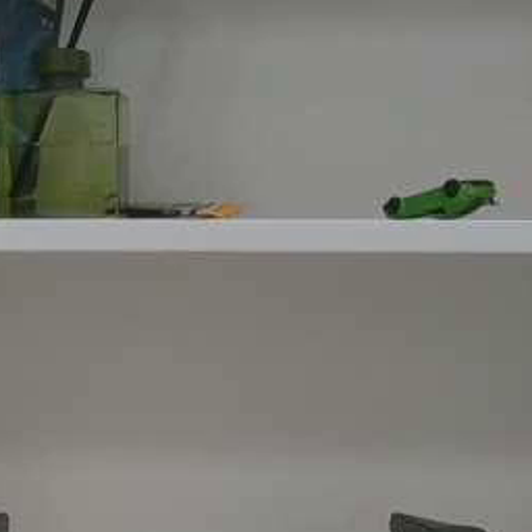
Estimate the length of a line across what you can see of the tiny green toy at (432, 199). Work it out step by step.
Real size ≈ 7.4 cm
Edge pixels: (391, 199), (495, 199)
Apparent size = 495 - 391 = 104 px
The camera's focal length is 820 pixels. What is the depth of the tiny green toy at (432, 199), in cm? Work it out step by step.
Depth = focal length × real size / apparent size = 820 × 7.4 / 104 = 58.3 cm
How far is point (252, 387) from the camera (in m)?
0.724
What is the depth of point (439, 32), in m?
0.672
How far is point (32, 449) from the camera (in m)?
0.743
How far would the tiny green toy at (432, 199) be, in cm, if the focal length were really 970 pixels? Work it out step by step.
Depth = focal length × real size / apparent size = 970 × 7.4 / 104 = 69.0 cm
